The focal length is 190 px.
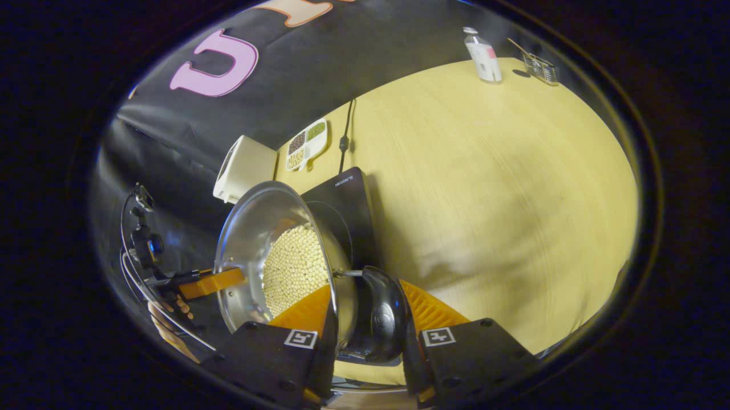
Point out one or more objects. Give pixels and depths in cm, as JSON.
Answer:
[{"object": "pot", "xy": [256, 228], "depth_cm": 25.9}, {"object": "cooktop", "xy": [342, 205], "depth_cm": 28.2}]

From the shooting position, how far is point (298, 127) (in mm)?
531

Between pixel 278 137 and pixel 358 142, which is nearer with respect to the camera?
pixel 358 142

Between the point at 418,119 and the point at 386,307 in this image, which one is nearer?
the point at 386,307

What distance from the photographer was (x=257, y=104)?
383 millimetres

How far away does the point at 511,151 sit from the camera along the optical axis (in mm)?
210

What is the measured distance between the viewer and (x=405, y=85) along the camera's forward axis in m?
0.387

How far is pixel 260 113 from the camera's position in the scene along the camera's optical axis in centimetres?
41.8

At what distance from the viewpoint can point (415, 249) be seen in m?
0.257

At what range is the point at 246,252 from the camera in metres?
0.266

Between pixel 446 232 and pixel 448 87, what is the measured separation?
1.266 feet

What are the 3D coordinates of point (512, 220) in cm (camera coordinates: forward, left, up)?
(18.8, -19.8, -1.6)

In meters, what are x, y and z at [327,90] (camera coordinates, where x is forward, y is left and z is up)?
(0.412, 0.109, 0.388)

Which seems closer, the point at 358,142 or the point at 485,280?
the point at 485,280

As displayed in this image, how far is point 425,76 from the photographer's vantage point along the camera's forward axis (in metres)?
0.364

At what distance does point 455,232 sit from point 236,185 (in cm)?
54.3

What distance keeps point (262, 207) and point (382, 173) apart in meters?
0.218

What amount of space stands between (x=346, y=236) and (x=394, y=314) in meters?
0.178
